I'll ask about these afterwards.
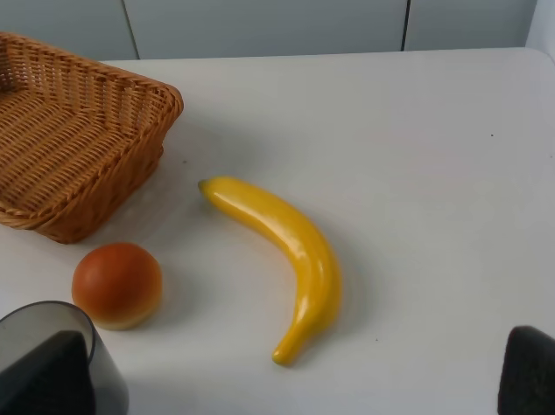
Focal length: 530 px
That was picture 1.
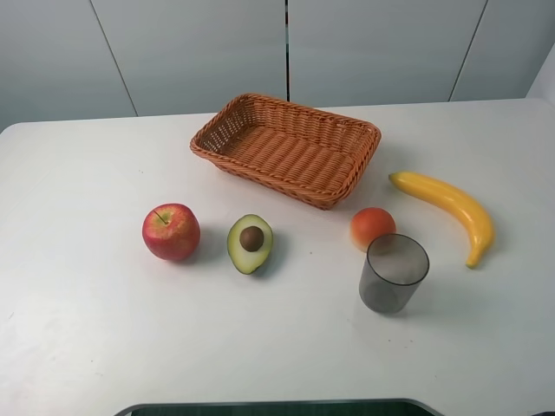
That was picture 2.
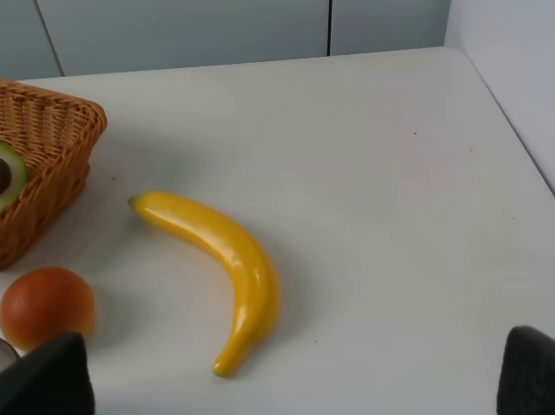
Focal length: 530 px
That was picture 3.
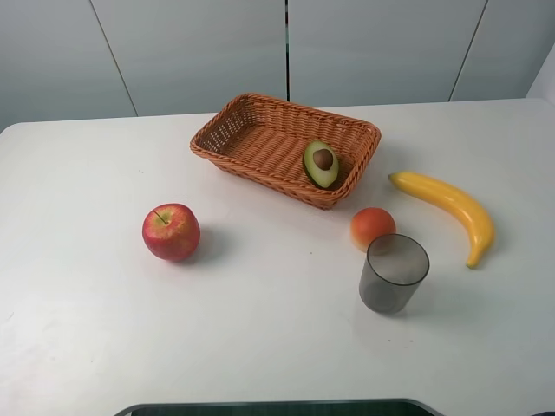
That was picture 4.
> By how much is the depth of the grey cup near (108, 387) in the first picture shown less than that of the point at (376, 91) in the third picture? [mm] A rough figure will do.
304 mm
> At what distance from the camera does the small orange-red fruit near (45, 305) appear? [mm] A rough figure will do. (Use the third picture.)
379 mm
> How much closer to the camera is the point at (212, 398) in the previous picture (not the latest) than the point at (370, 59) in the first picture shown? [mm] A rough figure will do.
280 mm
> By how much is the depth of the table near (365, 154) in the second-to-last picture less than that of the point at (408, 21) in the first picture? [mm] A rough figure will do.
226 mm
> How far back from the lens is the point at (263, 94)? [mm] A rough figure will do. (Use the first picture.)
620 mm
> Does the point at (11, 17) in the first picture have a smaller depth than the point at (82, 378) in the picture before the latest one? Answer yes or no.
No
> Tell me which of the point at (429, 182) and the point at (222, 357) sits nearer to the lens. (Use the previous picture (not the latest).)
The point at (222, 357)
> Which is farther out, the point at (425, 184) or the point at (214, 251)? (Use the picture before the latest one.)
The point at (425, 184)
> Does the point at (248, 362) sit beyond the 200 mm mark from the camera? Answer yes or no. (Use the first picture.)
Yes
